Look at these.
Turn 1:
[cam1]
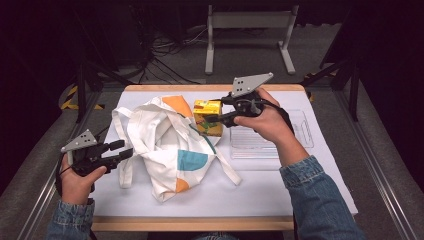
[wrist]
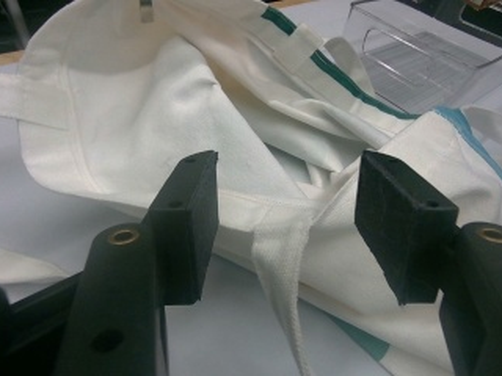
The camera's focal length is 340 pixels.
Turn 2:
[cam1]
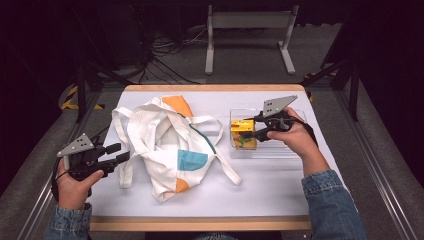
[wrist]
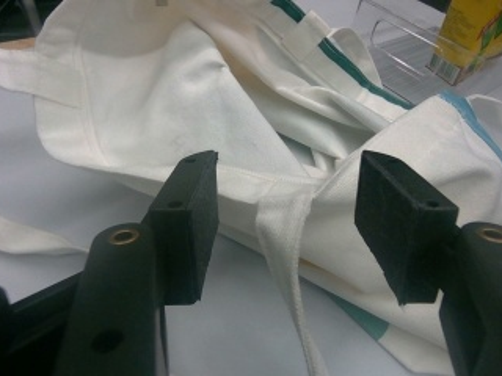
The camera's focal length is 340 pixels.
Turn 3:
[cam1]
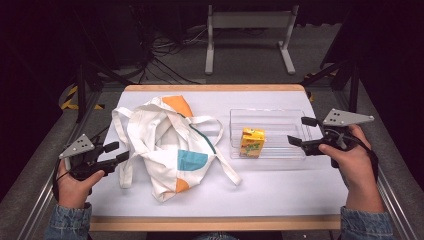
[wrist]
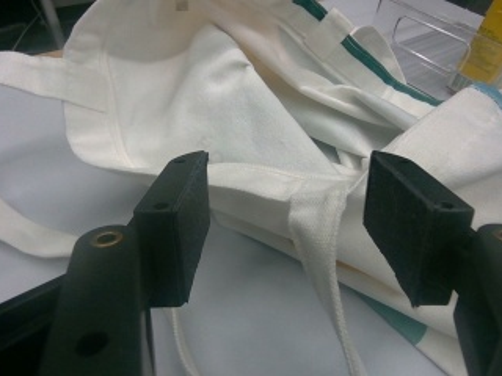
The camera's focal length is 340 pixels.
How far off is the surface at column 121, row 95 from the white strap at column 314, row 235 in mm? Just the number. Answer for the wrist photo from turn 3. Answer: 169
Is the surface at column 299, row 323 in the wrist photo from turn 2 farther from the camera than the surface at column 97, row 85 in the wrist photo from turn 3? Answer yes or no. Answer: No
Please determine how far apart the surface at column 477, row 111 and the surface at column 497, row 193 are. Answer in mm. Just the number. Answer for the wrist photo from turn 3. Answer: 45
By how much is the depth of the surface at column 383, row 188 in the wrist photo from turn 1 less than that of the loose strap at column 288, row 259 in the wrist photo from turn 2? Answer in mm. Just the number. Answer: 40
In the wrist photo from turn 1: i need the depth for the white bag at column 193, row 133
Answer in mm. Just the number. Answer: 196
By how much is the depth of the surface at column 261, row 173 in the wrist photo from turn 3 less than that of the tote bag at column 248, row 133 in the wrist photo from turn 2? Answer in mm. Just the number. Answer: 28
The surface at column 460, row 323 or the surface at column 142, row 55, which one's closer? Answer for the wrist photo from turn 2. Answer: surface at column 460, row 323
